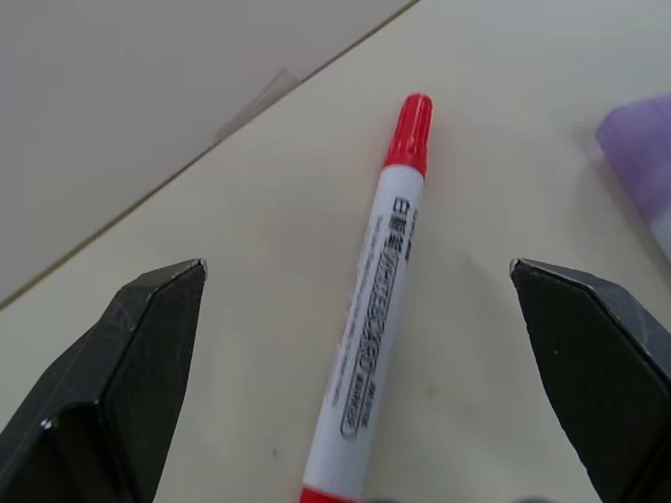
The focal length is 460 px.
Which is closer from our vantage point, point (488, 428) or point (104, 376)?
point (104, 376)

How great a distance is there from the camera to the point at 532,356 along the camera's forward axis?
120mm

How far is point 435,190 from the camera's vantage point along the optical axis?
150 mm

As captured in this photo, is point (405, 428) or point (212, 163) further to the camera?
point (212, 163)

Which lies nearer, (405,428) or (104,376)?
(104,376)

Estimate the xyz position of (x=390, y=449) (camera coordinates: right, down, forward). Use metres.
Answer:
(0.014, 0.051, 0.117)

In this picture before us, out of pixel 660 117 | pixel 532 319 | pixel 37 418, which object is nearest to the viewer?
pixel 37 418

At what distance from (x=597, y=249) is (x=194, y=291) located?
115mm

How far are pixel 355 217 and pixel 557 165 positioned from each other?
6.8cm

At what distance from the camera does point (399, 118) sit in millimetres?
150

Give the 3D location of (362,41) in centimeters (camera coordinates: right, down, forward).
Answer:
(1.1, -8.5, 18.4)

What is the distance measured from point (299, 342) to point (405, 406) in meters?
0.034

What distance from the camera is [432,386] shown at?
122 mm

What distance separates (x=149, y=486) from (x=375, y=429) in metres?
0.060

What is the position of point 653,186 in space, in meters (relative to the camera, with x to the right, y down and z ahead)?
(0.088, -0.018, 0.129)

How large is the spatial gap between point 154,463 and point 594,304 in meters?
0.075

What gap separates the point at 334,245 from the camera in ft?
0.473

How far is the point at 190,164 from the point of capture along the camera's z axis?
16.4cm

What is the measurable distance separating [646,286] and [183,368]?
0.126 meters

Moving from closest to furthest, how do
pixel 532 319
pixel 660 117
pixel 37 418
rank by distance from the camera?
pixel 37 418, pixel 532 319, pixel 660 117

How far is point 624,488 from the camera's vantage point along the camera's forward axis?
68mm

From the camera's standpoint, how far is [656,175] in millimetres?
129

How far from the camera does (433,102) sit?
166 millimetres
